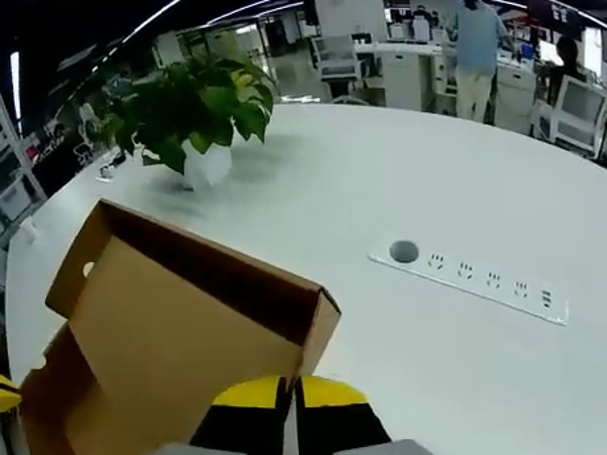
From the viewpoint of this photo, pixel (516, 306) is 25.4 cm away.
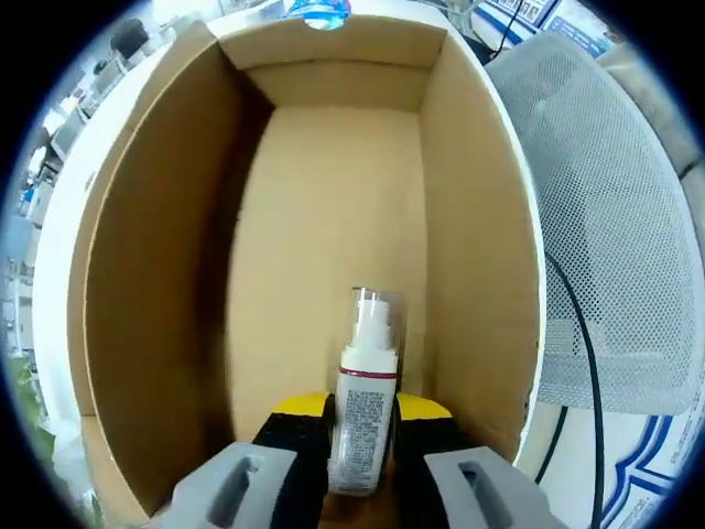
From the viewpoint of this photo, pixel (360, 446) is 8.9 cm away.
